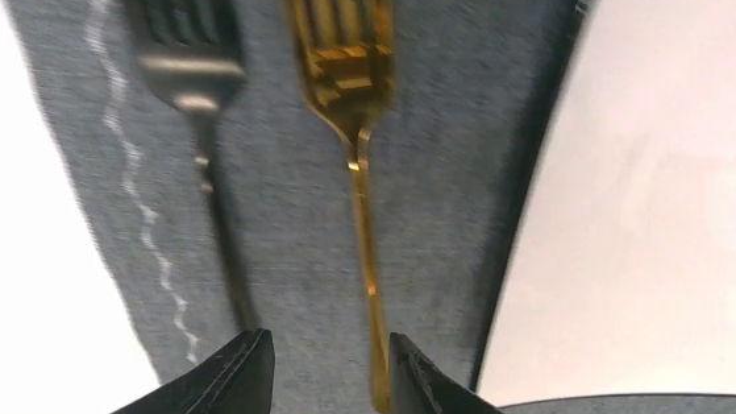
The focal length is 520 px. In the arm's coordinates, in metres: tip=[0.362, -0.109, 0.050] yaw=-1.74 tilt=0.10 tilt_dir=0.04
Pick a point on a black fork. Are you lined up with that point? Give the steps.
Black fork: at (178, 8)
Where the gripper would land: (334, 253)
Error right in the picture: about -0.035 m
Error up in the picture: about 0.078 m
Picture right, in the arm's axes = (cos(yaw), sin(yaw)) = (cos(-1.74), sin(-1.74)) = (-0.168, -0.986)
Picture up, in the arm's axes = (-sin(yaw), cos(yaw)) = (0.986, -0.168)
Move = error right * picture right + error up * picture up = -0.035 * (-0.168, -0.986) + 0.078 * (0.986, -0.168) = (0.083, 0.021) m
New position = tip + move = (0.362, -0.109) + (0.083, 0.021) = (0.445, -0.088) m
Distance to move = sqrt(0.083^2 + 0.021^2) = 0.086 m
Lined up (within 0.02 m)? 0.086 >= 0.02, so no
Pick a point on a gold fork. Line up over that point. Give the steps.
Gold fork: at (336, 0)
Where the gripper would land: (334, 253)
Error right in the picture: about 0.001 m
Error up in the picture: about 0.080 m
Picture right, in the arm's axes = (cos(yaw), sin(yaw)) = (cos(-1.74), sin(-1.74)) = (-0.168, -0.986)
Picture up, in the arm's axes = (-sin(yaw), cos(yaw)) = (0.986, -0.168)
Move = error right * picture right + error up * picture up = 0.001 * (-0.168, -0.986) + 0.080 * (0.986, -0.168) = (0.079, -0.014) m
New position = tip + move = (0.362, -0.109) + (0.079, -0.014) = (0.441, -0.123) m
Distance to move = sqrt(0.079^2 + (-0.014)^2) = 0.080 m
Lined up before moving (within 0.02 m)? 0.080 >= 0.02, so no
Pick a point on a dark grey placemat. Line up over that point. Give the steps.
Dark grey placemat: at (486, 28)
Where the gripper would land: (334, 253)
Error right in the picture: about 0.037 m
Error up in the picture: about 0.074 m
Picture right, in the arm's axes = (cos(yaw), sin(yaw)) = (cos(-1.74), sin(-1.74)) = (-0.168, -0.986)
Picture up, in the arm's axes = (-sin(yaw), cos(yaw)) = (0.986, -0.168)
Move = error right * picture right + error up * picture up = 0.037 * (-0.168, -0.986) + 0.074 * (0.986, -0.168) = (0.067, -0.049) m
New position = tip + move = (0.362, -0.109) + (0.067, -0.049) = (0.429, -0.158) m
Distance to move = sqrt(0.067^2 + (-0.049)^2) = 0.083 m
Lined up before moving (within 0.02 m)? 0.083 >= 0.02, so no
